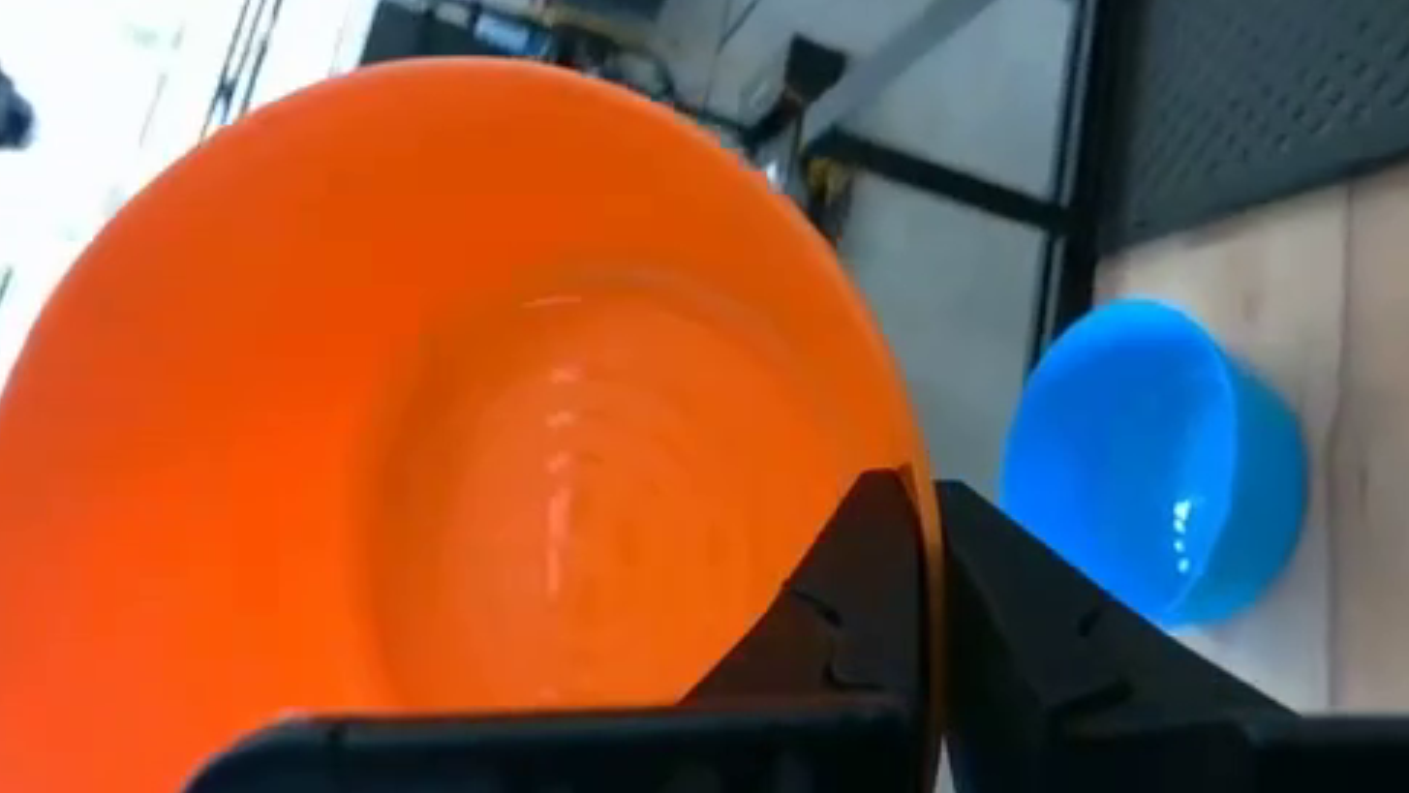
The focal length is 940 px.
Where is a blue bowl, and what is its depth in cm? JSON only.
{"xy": [1157, 457], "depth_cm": 36.5}
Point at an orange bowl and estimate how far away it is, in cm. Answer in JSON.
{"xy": [451, 405], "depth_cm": 14.4}
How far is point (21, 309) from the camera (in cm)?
339.6
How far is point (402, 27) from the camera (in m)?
2.78
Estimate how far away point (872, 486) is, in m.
0.10
